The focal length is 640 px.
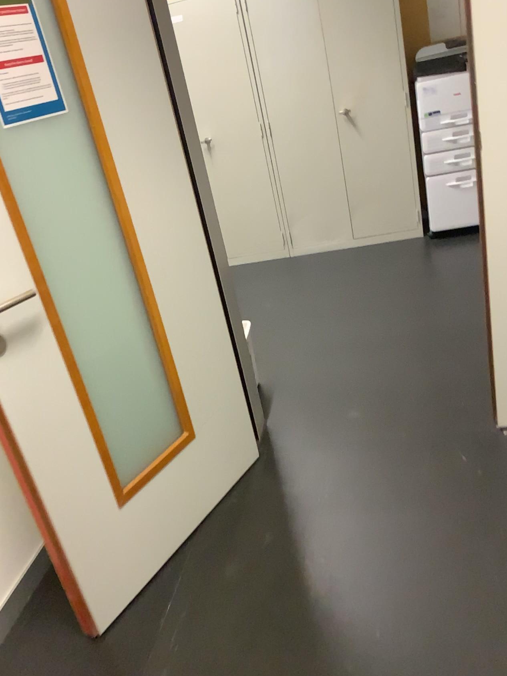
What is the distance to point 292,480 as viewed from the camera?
232cm

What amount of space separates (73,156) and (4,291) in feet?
1.43

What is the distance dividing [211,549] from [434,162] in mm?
3230

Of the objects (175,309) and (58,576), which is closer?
(58,576)

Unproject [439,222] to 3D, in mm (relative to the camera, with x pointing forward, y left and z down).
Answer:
(4467, -1309, -811)

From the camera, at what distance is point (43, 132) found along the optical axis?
1627 millimetres

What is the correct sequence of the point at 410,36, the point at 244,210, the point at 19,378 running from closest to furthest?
the point at 19,378 → the point at 410,36 → the point at 244,210

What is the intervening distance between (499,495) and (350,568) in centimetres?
55

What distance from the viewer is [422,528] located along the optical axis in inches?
77.2

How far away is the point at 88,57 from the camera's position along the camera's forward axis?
1705mm

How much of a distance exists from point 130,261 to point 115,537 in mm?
818

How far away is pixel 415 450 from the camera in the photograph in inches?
91.6

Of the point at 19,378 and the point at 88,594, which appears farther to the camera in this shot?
the point at 88,594

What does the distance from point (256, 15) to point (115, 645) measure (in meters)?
3.88

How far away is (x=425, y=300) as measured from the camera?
3.58m

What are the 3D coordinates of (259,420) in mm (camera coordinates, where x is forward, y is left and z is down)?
(2726, -27, 353)

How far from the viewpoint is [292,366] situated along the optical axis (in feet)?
10.5

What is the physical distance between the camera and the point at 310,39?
4.23 m

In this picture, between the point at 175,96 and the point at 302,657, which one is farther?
the point at 175,96

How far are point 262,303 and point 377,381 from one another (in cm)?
138

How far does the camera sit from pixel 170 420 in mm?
2093

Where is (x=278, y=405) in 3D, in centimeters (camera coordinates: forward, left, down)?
(285, -11, 30)

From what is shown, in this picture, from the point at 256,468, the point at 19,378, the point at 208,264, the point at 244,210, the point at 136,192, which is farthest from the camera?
the point at 244,210
